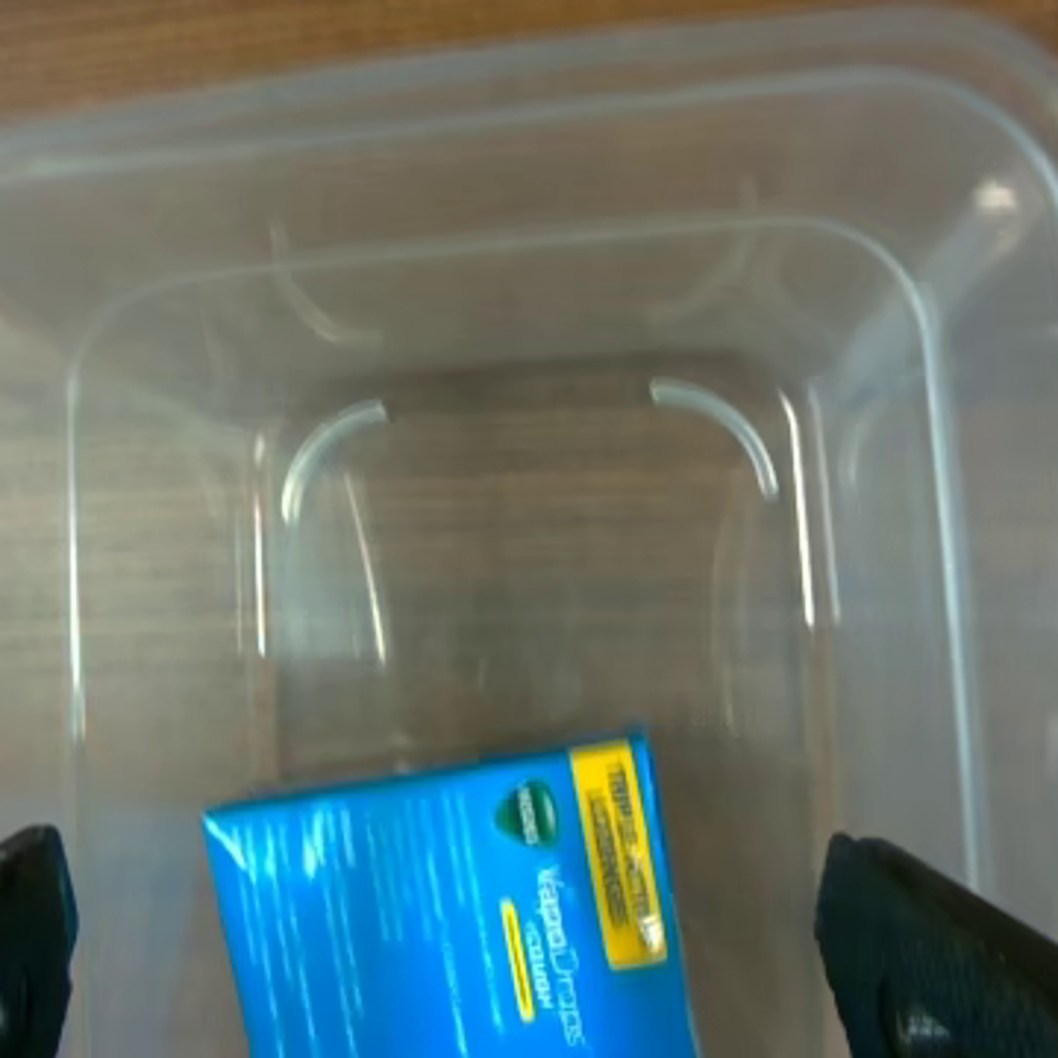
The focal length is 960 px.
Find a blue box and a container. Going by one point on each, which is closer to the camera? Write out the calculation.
Blue box: at (451, 897), depth ≈ 15.9 cm
Container: at (509, 398), depth ≈ 20.2 cm
Depths: 15.9 < 20.2
Closer to the camera: blue box
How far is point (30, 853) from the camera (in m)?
0.085
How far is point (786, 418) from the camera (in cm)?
19.4
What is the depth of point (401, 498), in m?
0.205
